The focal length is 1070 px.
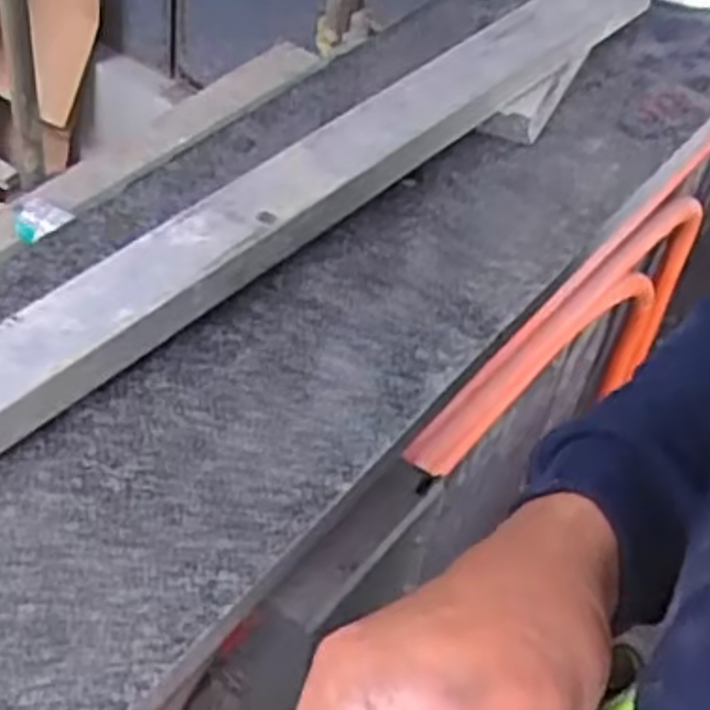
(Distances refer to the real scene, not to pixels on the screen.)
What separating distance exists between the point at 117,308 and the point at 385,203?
0.18 m

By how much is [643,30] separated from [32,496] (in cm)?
55.5

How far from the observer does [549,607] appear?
1.049ft

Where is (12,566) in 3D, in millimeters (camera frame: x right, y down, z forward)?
(-128, 79, 395)

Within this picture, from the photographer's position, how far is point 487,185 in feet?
2.01

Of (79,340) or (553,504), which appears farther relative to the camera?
(79,340)

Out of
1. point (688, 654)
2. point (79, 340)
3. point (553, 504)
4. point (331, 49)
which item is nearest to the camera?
point (688, 654)

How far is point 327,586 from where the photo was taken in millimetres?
514

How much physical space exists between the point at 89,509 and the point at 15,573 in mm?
38

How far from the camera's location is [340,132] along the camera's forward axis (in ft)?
1.80

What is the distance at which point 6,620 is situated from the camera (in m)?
0.38

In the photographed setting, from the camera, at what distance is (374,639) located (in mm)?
326

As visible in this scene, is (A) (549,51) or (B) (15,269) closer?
(B) (15,269)

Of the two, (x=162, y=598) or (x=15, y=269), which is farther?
(x=15, y=269)

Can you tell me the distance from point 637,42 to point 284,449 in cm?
46.4

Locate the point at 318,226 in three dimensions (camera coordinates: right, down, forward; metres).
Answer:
(-0.019, -0.064, 0.529)

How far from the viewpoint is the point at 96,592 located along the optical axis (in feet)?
1.29

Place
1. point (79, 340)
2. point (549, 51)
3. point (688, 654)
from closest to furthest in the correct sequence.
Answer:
point (688, 654)
point (79, 340)
point (549, 51)

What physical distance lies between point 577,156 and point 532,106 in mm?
40

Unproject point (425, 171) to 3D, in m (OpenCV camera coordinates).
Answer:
(0.039, -0.102, 0.598)

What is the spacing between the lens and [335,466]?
0.45m

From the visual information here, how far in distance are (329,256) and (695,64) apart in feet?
1.16

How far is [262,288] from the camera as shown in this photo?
1.691ft
